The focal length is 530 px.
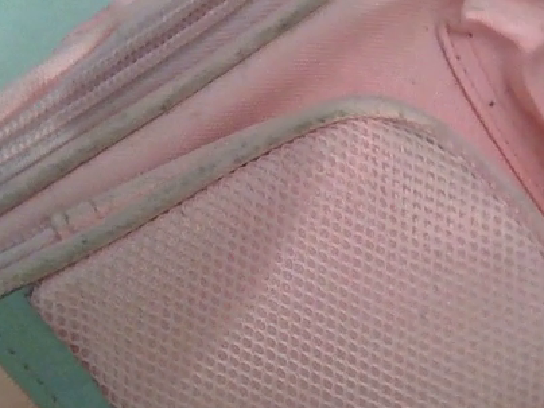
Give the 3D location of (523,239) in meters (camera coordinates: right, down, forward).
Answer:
(0.048, 0.007, 0.097)

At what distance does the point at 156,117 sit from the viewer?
10.8 centimetres

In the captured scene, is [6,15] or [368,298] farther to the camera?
[6,15]

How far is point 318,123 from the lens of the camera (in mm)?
101

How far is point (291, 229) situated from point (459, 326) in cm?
3.6

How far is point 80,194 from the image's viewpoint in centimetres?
10.7

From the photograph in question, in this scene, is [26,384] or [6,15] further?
[6,15]

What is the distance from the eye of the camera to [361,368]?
0.304ft

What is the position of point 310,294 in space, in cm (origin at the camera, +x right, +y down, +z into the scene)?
(0.7, 1.7, 9.6)

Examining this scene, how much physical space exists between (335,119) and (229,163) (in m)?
0.02

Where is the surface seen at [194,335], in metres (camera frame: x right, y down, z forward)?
(-0.014, 0.024, 0.096)

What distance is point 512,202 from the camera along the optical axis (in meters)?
0.10

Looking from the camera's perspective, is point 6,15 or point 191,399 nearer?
point 191,399

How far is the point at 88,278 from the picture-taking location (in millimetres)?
99

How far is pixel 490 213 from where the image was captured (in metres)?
0.10

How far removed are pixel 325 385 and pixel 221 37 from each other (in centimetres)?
7.2

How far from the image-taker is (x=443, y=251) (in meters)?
0.10

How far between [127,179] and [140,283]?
0.82 inches

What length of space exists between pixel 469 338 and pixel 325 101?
0.173 feet

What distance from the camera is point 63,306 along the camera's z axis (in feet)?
0.32

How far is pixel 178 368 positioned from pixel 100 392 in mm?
15
